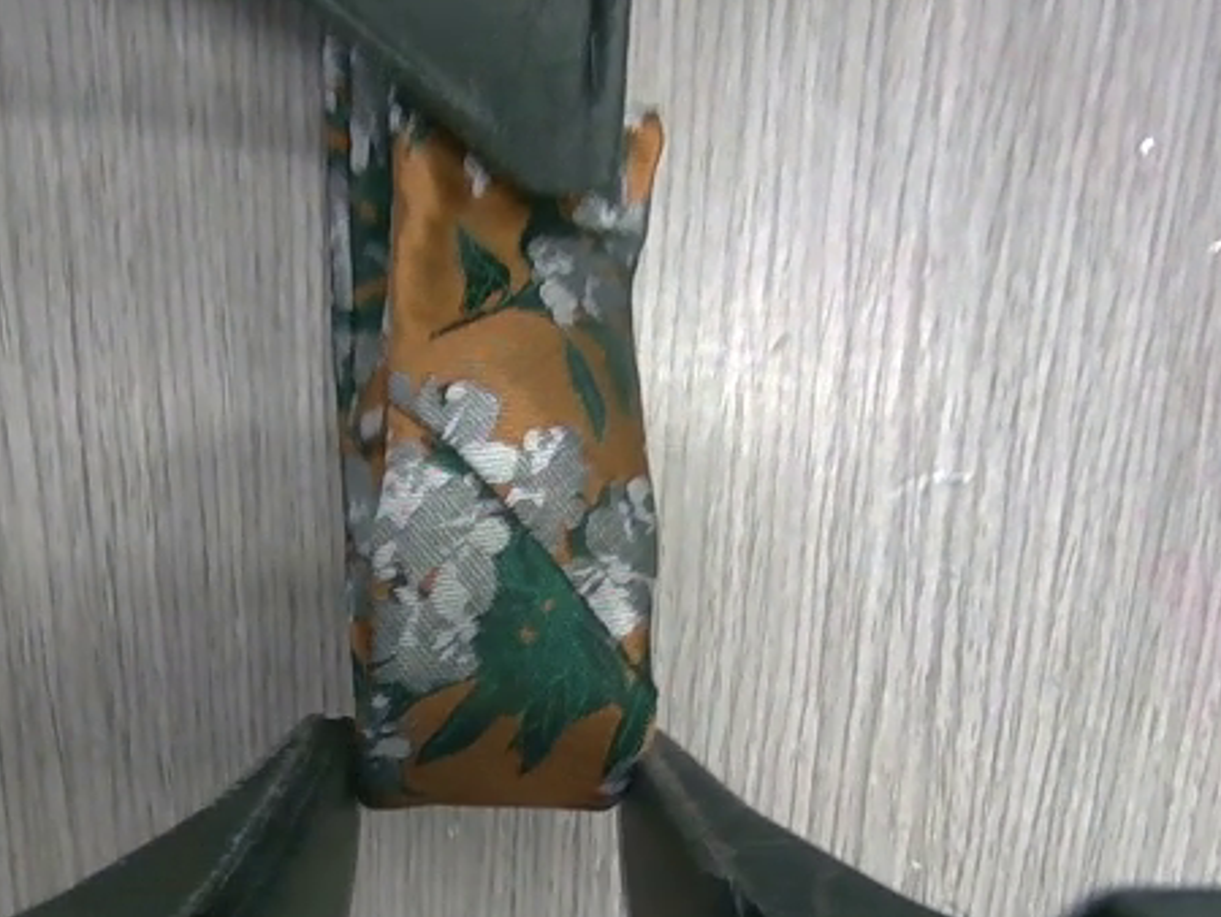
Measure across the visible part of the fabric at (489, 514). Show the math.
Real size: about 7.7 cm
Opposite edges: (487, 803), (493, 176)
Apparent size = sqrt((493 - 487)^2 + (803 - 176)^2) = 627 px
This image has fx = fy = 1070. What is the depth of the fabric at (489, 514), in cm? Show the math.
Depth = focal length * real size / apparent size = 1070 * 7.7 / 627 = 13.1 cm
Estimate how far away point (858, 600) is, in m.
0.167
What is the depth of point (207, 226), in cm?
14.9
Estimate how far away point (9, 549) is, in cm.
16.0
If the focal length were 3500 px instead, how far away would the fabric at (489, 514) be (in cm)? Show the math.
Depth = focal length * real size / apparent size = 3500 * 7.7 / 627 = 43.0 cm
